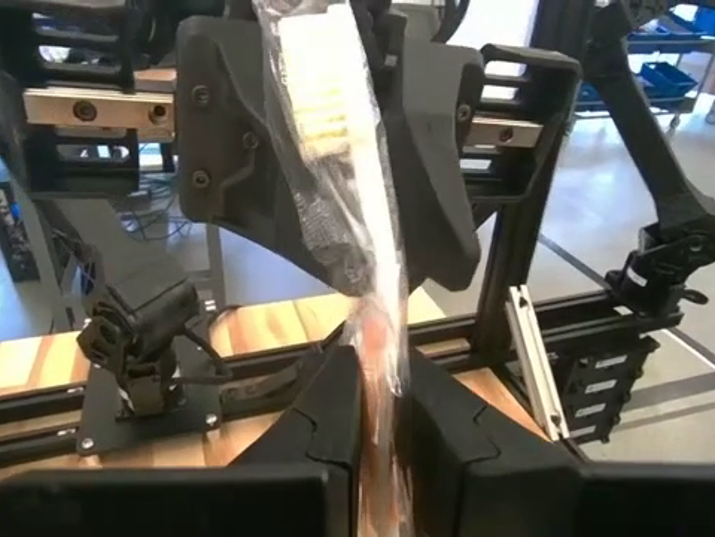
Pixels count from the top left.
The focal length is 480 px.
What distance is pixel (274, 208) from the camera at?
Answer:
5.4 inches.
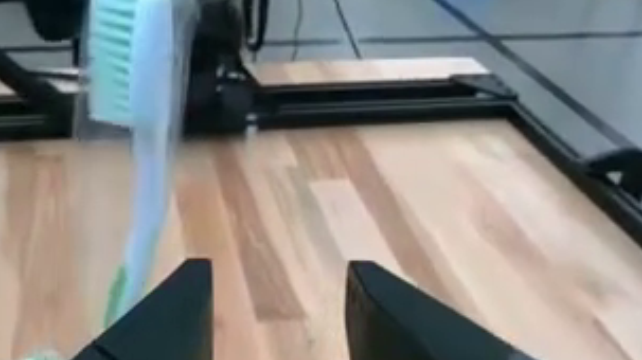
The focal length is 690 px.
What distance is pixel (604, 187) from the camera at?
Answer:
28.1 inches.
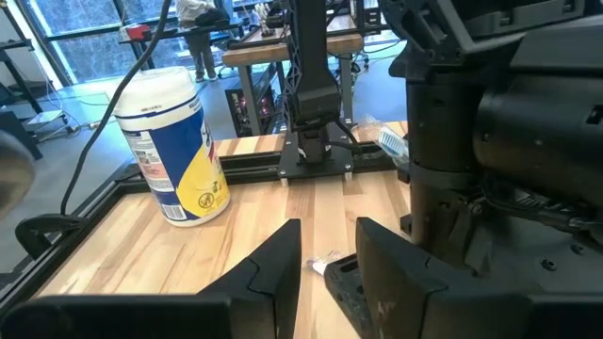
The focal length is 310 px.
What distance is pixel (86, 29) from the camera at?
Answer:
175.4 inches.
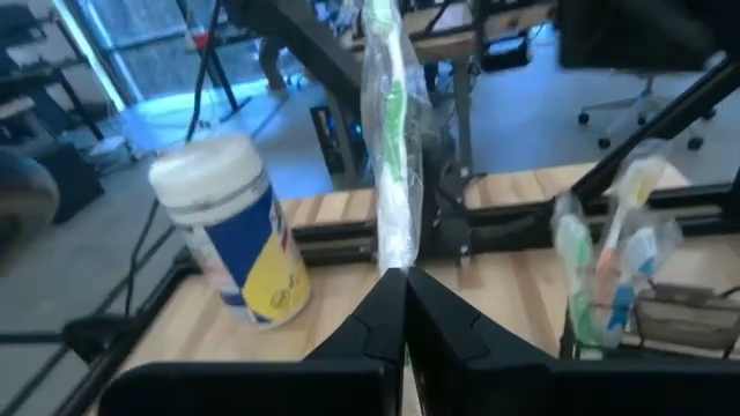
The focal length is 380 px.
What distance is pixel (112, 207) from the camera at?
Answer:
117.1 inches.
